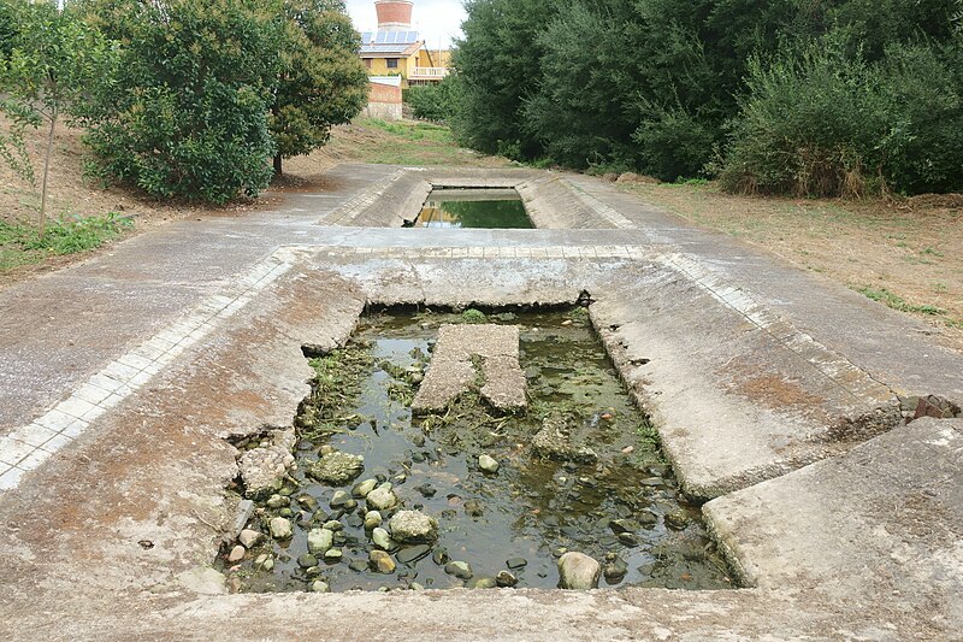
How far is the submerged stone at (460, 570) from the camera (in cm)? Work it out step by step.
Edge pixels: (445, 565), (472, 576)
Actual span ~ 19.6 cm
Span in pixels = sqrt((472 - 445)**2 + (576 - 565)**2) = 29 px
Focal length ~ 750 px
Depth = focal length * actual span / span in pixels = 750 * 19.6 / 29 = 506.9 cm
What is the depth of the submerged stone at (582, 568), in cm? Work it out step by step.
Edge pixels: (558, 570), (601, 570)
Actual span ~ 27.7 cm
Span in pixels = 601 - 558 = 43 px
Depth = focal length * actual span / span in pixels = 750 * 27.7 / 43 = 483.1 cm
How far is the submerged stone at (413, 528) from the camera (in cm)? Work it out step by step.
Edge pixels: (388, 525), (438, 525)
Actual span ~ 35.3 cm
Span in pixels = 438 - 388 = 50 px
Depth = focal length * actual span / span in pixels = 750 * 35.3 / 50 = 529.5 cm
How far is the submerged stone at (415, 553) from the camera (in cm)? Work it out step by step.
Edge pixels: (395, 555), (431, 550)
Actual span ~ 24.9 cm
Span in pixels = sqrt((431 - 395)**2 + (555 - 550)**2) = 36 px
Depth = focal length * actual span / span in pixels = 750 * 24.9 / 36 = 518.8 cm
